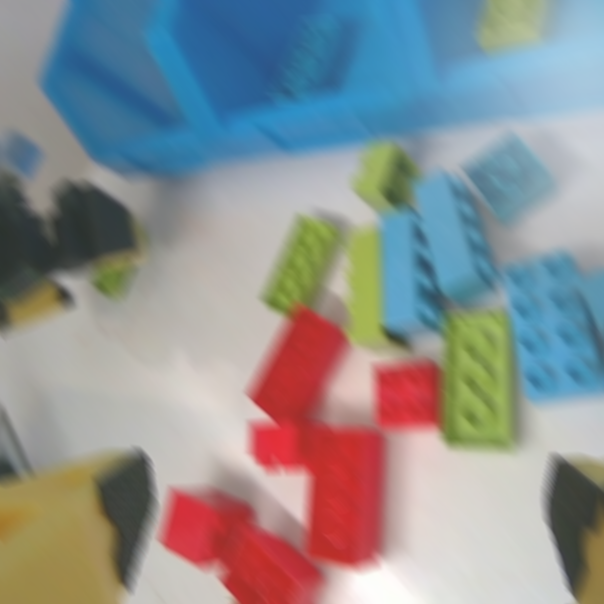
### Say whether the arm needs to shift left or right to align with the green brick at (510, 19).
Right.

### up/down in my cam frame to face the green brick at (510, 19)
Up.

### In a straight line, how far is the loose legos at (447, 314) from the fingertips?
177 mm.

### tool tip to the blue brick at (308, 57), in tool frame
29 mm to the left, then 71 mm up, then 316 mm forward.

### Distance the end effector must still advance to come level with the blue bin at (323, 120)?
236 mm.

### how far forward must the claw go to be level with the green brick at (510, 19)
238 mm.

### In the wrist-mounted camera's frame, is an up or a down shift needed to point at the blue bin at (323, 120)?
Up.

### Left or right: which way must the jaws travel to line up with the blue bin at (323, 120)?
Left.

